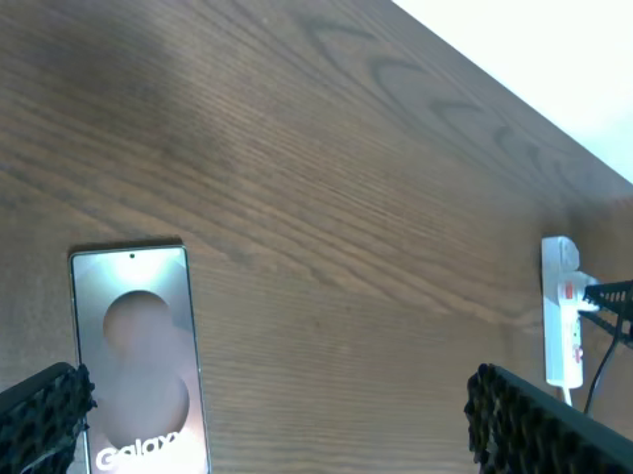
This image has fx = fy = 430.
- the phone at (132,295) horizontal offset from tool tip: left 0.10 meters
- forward reach from the gripper tips to the phone at (132,295): 0.17 meters
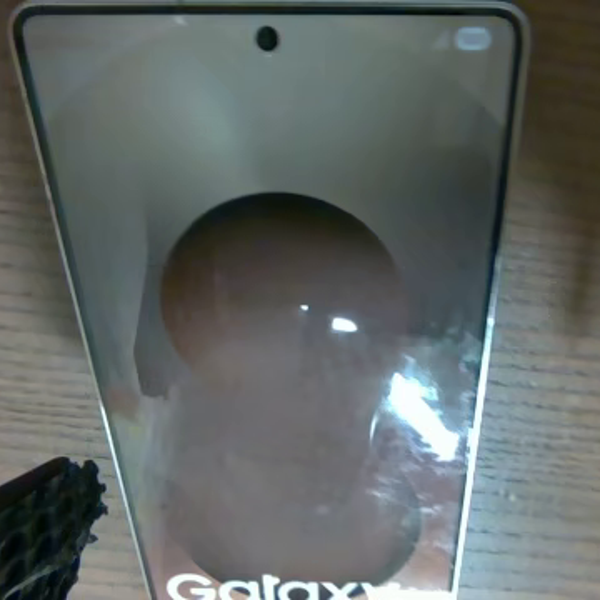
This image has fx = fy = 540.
- forward reach from the gripper tips to the phone at (275,139): 0.02 meters
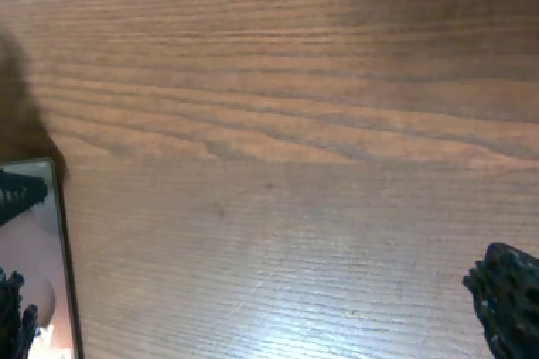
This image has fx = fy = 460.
- forward reach from the gripper tips to the phone at (26,248): 0.22 meters
